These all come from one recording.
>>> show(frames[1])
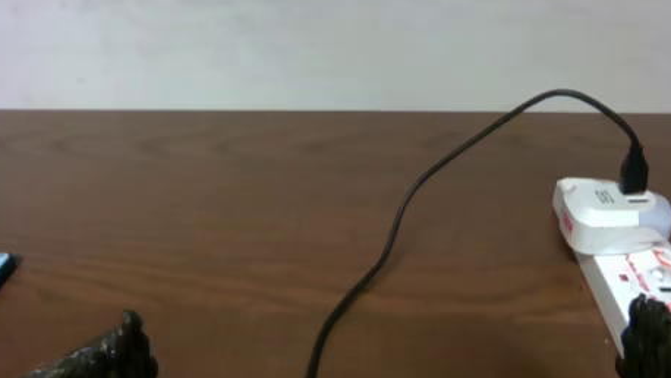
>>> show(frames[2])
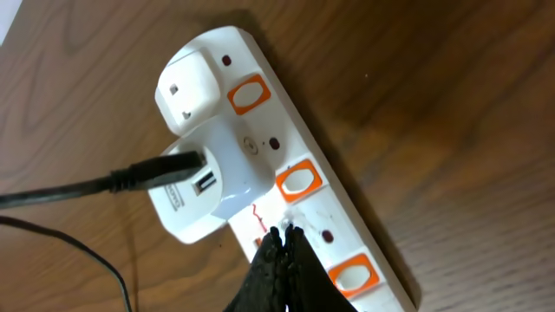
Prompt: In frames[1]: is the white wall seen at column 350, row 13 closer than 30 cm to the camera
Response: no

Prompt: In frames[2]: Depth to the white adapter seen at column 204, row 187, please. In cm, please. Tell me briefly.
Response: About 12.8 cm from the camera.

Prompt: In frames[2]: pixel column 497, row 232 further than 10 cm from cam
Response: yes

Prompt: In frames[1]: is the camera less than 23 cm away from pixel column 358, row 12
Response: no

